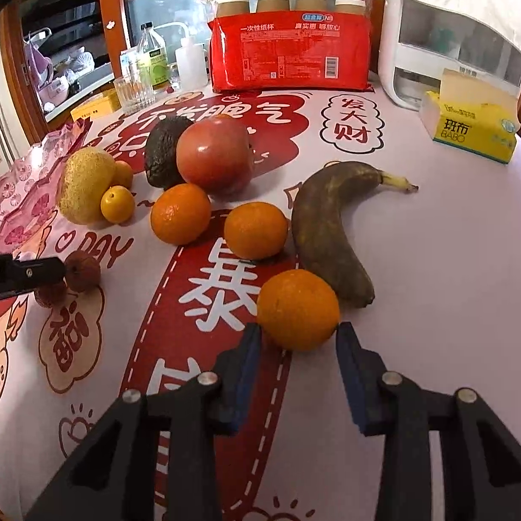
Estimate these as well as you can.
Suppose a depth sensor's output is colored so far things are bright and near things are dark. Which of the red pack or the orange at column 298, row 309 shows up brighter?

The red pack.

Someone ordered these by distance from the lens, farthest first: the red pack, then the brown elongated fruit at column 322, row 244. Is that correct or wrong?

Correct.

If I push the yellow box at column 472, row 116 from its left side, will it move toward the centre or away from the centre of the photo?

Away from the centre.

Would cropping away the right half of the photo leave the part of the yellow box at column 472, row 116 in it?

No.

